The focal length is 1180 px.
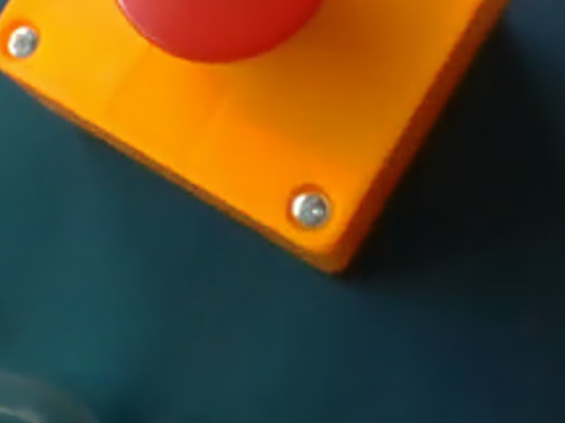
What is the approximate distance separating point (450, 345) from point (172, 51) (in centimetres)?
10.2

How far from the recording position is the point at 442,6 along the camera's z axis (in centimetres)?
21.1

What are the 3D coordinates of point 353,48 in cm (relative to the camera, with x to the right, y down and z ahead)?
(1.3, -2.9, 21.2)

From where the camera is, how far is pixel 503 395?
261 millimetres

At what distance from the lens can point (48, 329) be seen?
27.5cm

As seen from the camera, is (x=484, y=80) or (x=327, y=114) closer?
(x=327, y=114)

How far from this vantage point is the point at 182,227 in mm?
275

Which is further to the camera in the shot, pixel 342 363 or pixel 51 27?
pixel 342 363

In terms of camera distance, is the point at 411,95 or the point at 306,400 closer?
the point at 411,95

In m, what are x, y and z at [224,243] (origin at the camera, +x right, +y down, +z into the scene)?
(-0.013, 0.007, 0.273)

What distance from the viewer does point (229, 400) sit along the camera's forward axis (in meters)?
0.27

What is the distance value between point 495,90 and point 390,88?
6.8 centimetres

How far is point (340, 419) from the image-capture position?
26.4 centimetres

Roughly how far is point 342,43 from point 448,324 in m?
0.08

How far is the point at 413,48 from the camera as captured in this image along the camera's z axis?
0.691 ft

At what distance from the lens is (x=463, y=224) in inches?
10.53

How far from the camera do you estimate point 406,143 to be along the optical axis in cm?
22.0

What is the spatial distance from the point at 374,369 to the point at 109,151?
0.258 feet

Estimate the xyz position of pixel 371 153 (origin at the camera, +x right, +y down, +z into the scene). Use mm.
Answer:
(15, -10, 208)

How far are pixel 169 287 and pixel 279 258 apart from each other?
0.086 feet
